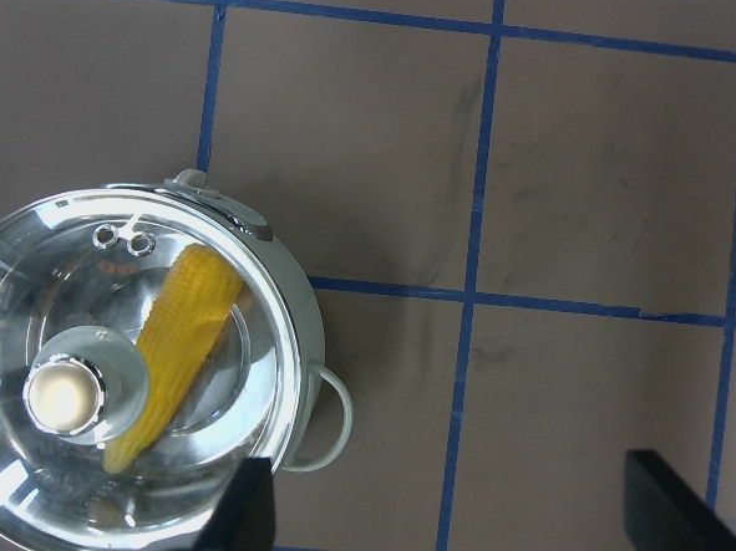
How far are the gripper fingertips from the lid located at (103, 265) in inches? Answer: 14.0 inches
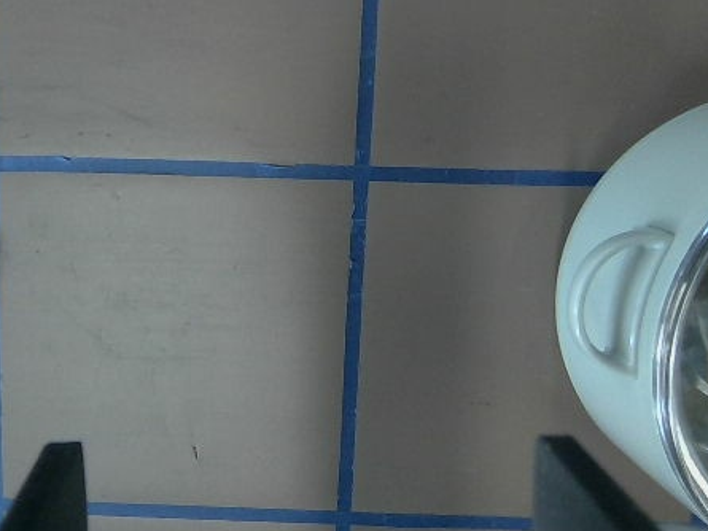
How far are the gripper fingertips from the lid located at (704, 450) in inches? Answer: 11.6 inches
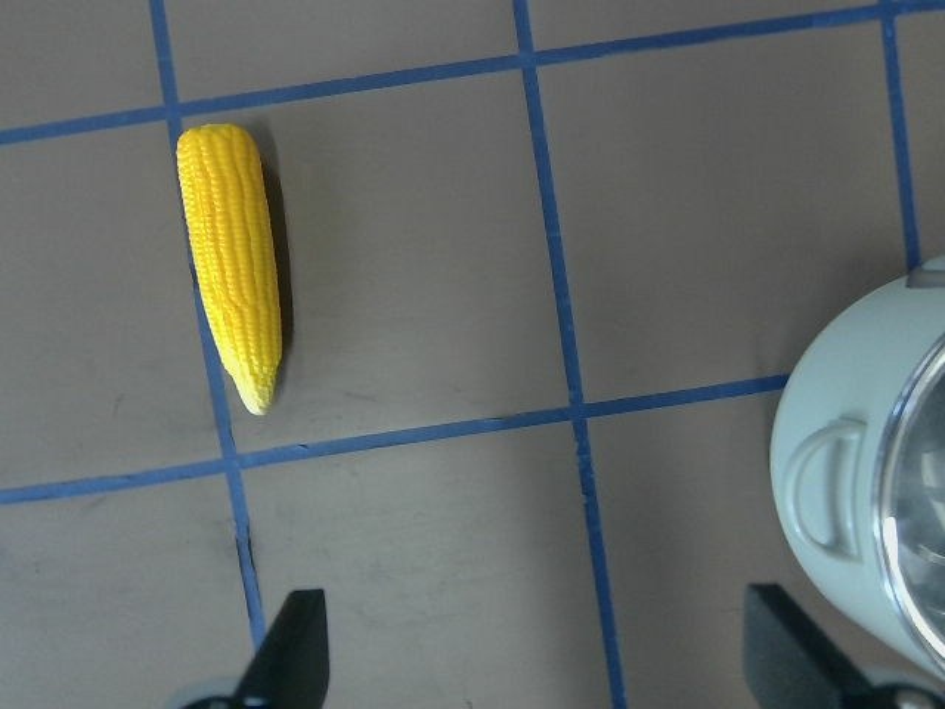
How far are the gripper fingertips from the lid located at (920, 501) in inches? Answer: 11.7 inches
